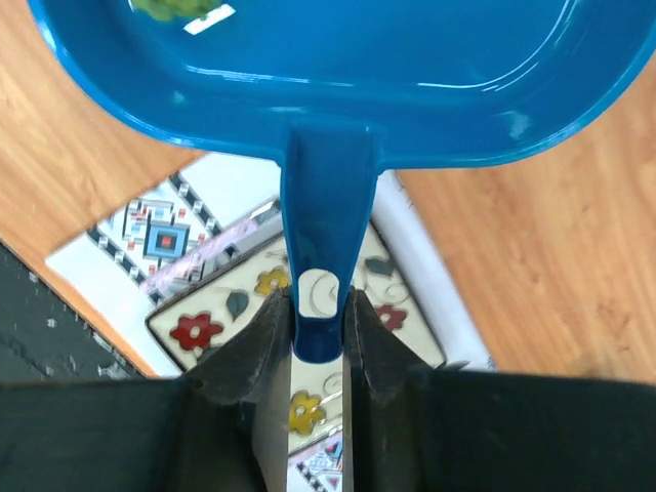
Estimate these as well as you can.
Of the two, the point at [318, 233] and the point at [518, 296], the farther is the point at [518, 296].
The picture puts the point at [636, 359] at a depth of 52.9 cm.
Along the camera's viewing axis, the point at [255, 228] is 36.9 cm out.
